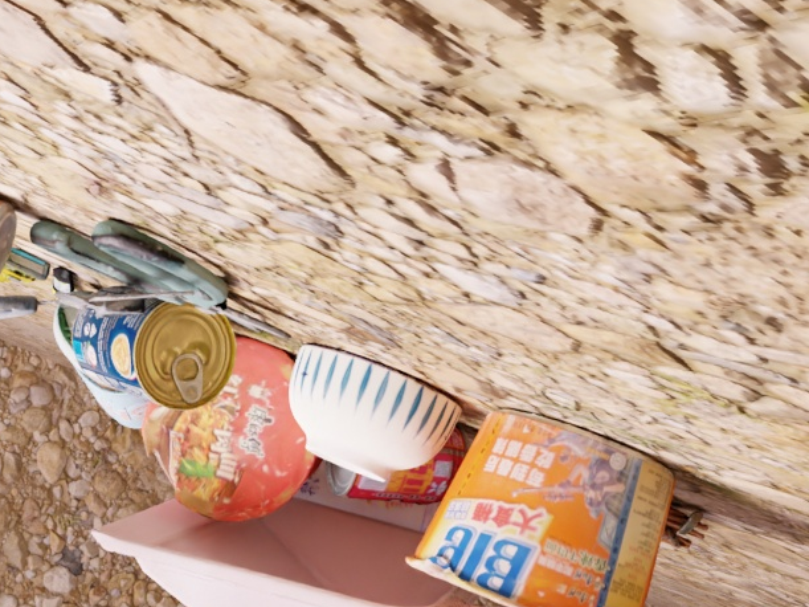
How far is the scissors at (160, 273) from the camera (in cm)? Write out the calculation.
Edges: (43, 220), (287, 340)
Actual size parallel to the image plane ≈ 15.6 cm
Size in pixels = √((287 - 43)² + (340 - 220)²) = 272 px
Focal length ≈ 1210 px
Depth = focal length · actual size / size in pixels = 1210 · 15.6 / 272 = 69.4 cm
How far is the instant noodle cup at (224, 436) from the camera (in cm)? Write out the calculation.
Edges: (162, 470), (293, 360)
Actual size parallel to the image plane ≈ 13.4 cm
Size in pixels = √((293 - 162)² + (470 - 360)²) = 171 px
Depth = focal length · actual size / size in pixels = 1210 · 13.4 / 171 = 94.8 cm
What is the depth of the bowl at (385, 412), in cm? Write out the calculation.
Edges: (290, 374), (448, 440)
Actual size parallel to the image plane ≈ 11.5 cm
Size in pixels = √((448 - 290)² + (440 - 374)²) = 171 px
Depth = focal length · actual size / size in pixels = 1210 · 11.5 / 171 = 81.4 cm
